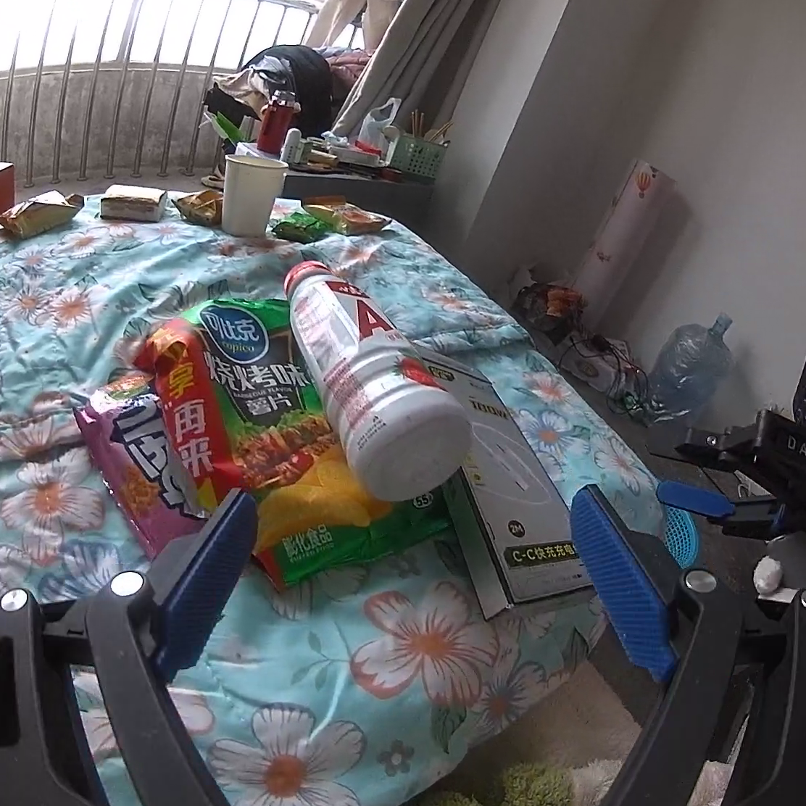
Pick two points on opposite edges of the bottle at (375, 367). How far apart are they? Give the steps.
Real size ≈ 5.9 cm
Opposite edges: (324, 410), (408, 341)
Apparent size = √((408 - 324)² + (410 - 341)²) = 109 px
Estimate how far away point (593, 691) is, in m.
0.25
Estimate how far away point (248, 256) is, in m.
0.42
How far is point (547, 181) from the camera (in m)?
1.55
